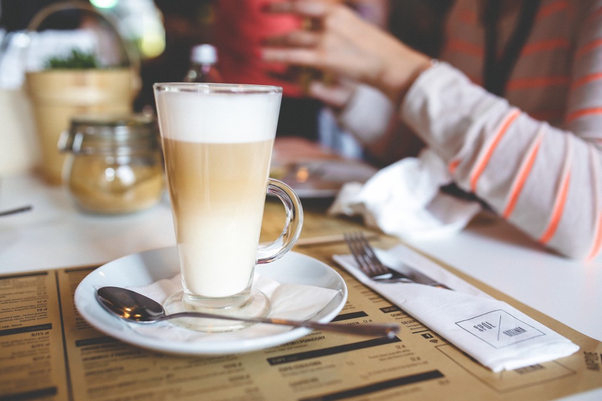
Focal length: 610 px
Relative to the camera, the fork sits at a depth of 17.3 in.
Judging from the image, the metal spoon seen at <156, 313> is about 6.3 in long.
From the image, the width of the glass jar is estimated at 4.1 in.
